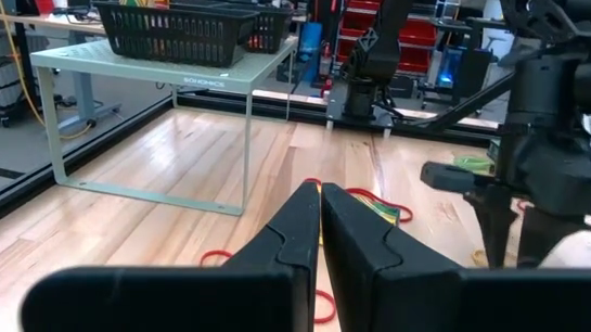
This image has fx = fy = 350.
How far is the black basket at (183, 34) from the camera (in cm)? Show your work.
True size ≈ 5.6 cm
Edges: (171, 61), (176, 5)
Size in the image = sqrt((176 - 171)^2 + (61 - 5)^2) = 56 px
Depth = focal length * true size / size in the image = 350 * 5.6 / 56 = 35.0 cm
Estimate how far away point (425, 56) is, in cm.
365.0
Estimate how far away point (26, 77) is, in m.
2.287
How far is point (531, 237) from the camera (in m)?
0.312
